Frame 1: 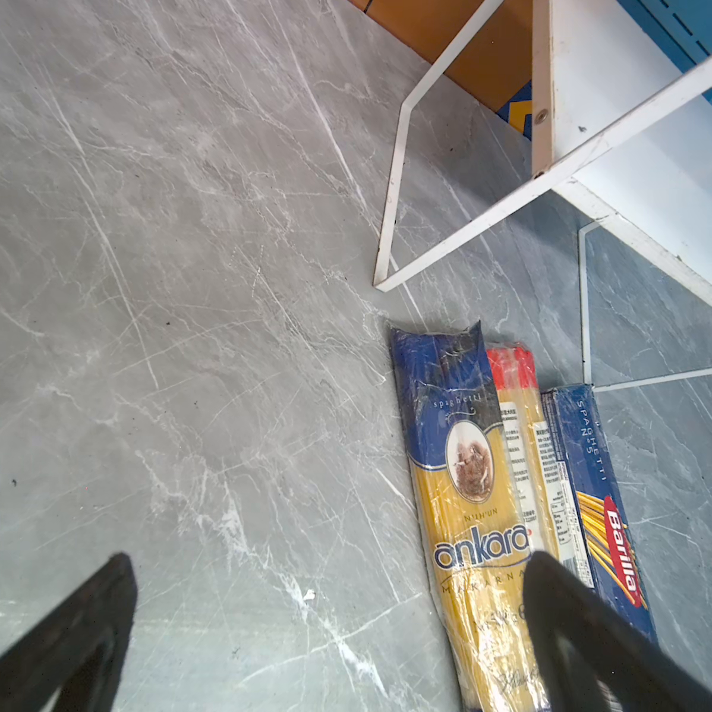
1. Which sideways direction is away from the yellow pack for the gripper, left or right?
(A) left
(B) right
A
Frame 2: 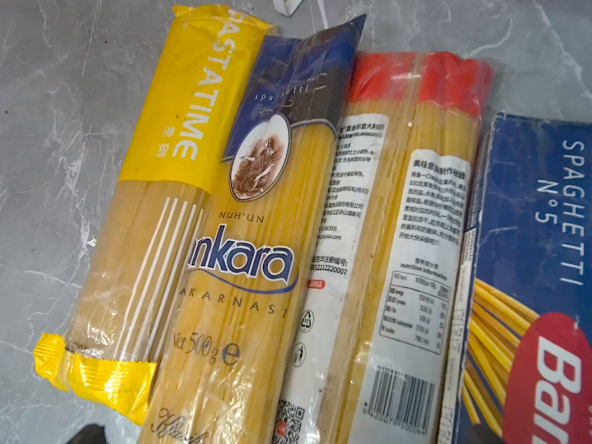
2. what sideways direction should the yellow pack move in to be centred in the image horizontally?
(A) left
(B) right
B
